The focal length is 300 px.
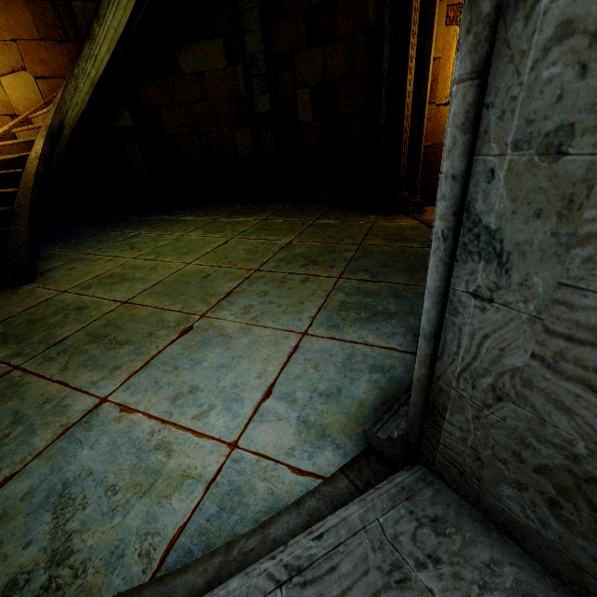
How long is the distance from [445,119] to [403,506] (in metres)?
6.17

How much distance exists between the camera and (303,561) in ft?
3.42

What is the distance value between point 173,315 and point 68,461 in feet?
5.08

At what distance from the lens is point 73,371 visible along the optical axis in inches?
96.8

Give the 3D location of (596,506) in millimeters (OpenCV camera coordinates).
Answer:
(764, 532, 765)

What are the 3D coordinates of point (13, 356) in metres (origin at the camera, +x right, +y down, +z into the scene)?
(-2.59, 0.53, 2.72)

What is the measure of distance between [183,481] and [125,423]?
2.14ft

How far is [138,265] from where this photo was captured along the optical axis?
14.6ft

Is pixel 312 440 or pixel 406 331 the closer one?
pixel 312 440

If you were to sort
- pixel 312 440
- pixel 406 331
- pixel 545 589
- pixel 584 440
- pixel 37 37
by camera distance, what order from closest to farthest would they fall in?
pixel 584 440 < pixel 545 589 < pixel 312 440 < pixel 406 331 < pixel 37 37

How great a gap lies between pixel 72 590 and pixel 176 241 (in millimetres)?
4836

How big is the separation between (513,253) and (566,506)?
737mm

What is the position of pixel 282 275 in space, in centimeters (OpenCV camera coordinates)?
(-20, -28, 370)

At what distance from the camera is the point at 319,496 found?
1438mm

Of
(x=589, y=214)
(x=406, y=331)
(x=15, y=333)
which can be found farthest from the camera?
(x=15, y=333)

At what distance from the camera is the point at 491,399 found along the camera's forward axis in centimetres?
90

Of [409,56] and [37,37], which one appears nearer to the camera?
[409,56]

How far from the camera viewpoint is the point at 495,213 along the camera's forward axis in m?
0.71

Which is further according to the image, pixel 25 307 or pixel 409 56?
pixel 409 56

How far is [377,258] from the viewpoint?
3879mm

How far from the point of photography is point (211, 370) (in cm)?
232

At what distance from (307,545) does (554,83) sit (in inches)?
57.6

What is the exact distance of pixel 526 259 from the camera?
0.69 meters
